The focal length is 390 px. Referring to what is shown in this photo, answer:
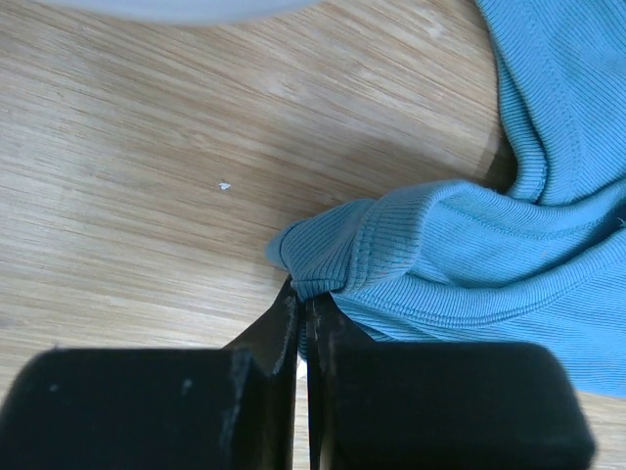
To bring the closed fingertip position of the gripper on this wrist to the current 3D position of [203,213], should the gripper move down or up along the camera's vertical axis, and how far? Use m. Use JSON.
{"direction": "up", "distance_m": 0.027}

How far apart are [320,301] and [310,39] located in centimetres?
8.9

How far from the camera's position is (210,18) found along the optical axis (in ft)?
0.403

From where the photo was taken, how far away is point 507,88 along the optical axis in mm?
155

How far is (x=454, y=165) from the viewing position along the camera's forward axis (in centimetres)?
16.6

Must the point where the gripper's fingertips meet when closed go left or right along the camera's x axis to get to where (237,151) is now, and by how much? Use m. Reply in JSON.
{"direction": "left", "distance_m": 0.025}

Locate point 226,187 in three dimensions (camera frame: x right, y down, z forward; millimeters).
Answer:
(-33, -19, 146)

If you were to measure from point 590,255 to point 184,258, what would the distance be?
0.649ft

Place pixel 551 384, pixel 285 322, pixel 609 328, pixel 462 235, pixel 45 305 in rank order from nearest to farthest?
pixel 551 384, pixel 285 322, pixel 45 305, pixel 462 235, pixel 609 328

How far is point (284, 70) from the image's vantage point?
134 mm

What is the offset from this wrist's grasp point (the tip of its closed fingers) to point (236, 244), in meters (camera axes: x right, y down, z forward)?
(-0.028, -0.015, 0.006)

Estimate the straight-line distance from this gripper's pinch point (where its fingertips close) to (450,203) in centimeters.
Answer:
6.9

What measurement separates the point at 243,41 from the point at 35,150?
78mm

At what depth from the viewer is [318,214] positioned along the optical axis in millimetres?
154

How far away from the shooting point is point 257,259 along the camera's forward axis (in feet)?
0.527

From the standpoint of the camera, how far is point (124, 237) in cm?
14.4

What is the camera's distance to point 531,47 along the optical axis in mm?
148

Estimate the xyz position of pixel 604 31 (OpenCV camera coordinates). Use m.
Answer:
(0.116, -0.082, 0.151)

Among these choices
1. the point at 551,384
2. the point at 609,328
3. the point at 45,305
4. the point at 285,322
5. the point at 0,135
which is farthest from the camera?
the point at 609,328

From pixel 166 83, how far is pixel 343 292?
0.093 m

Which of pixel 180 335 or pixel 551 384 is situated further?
pixel 180 335

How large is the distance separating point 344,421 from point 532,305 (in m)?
0.198

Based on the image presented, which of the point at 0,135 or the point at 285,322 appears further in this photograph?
the point at 0,135

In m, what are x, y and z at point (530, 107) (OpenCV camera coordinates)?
(0.088, -0.053, 0.154)

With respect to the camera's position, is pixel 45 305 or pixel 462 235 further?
pixel 462 235

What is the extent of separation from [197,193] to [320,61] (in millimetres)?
66

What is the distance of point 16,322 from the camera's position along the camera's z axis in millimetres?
147
